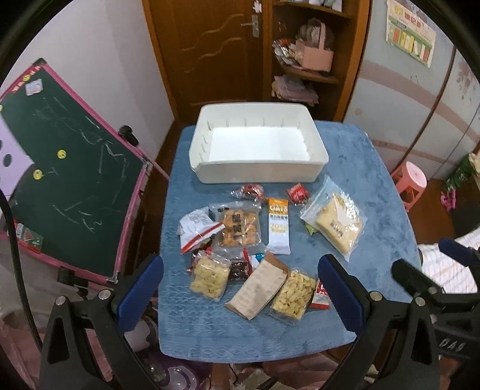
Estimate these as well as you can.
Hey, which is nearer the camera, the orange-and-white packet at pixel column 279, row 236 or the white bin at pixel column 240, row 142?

orange-and-white packet

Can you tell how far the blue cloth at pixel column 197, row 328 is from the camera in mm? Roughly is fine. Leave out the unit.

293

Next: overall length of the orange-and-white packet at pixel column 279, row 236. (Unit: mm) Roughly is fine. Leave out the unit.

120

